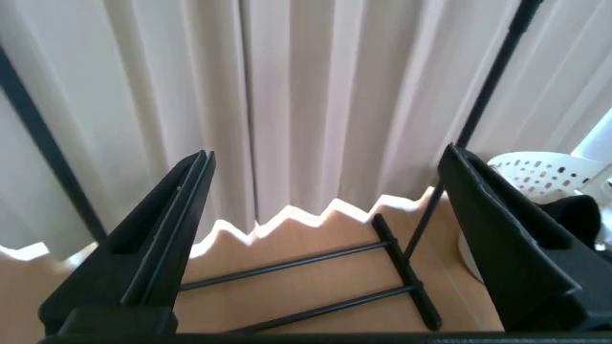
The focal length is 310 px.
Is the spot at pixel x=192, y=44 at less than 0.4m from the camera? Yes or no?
No
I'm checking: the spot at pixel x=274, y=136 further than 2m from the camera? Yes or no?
No
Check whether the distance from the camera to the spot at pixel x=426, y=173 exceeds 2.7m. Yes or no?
No
